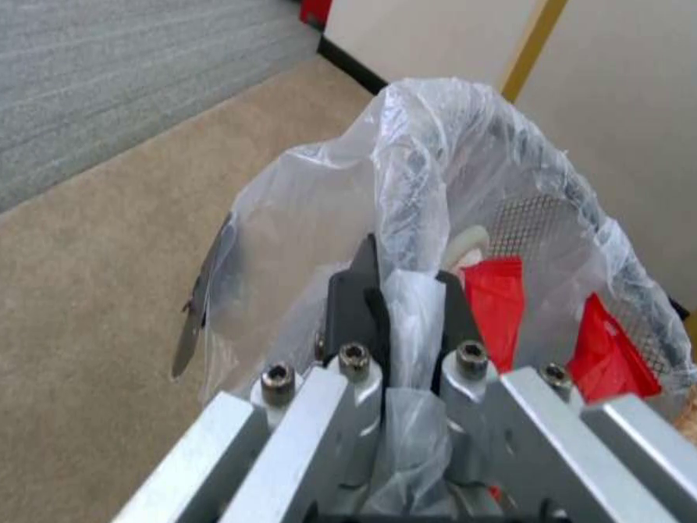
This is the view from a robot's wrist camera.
depth reading for the spot at x=488, y=404 ... 8.8 cm.
depth reading for the spot at x=628, y=97 ... 103.8 cm.
depth reading for the spot at x=28, y=395 ... 42.8 cm.
depth reading for the spot at x=354, y=294 ... 11.4 cm.
depth reading for the spot at x=460, y=179 ... 16.9 cm.
depth reading for the spot at x=656, y=332 ... 19.6 cm.
